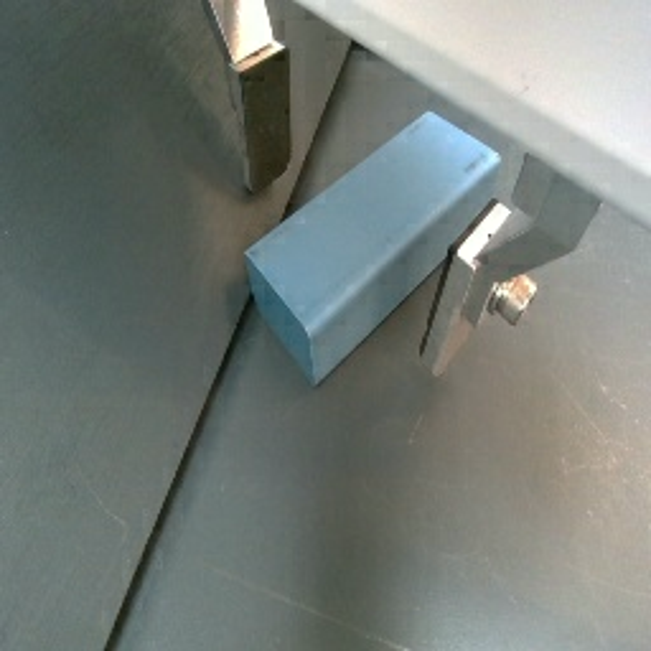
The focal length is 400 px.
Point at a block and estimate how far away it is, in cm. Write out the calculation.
Location: (324, 278)
Opposite edges: (273, 326), (464, 136)
Span in pixels = sqrt((464 - 273)^2 + (326 - 136)^2) = 269 px
Physical span ≈ 10.0 cm
Distance from the camera = focal length * physical span / span in pixels = 400 * 10.0 / 269 = 14.9 cm
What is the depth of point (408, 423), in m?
0.137
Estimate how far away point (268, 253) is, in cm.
14.5
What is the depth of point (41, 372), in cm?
10.7
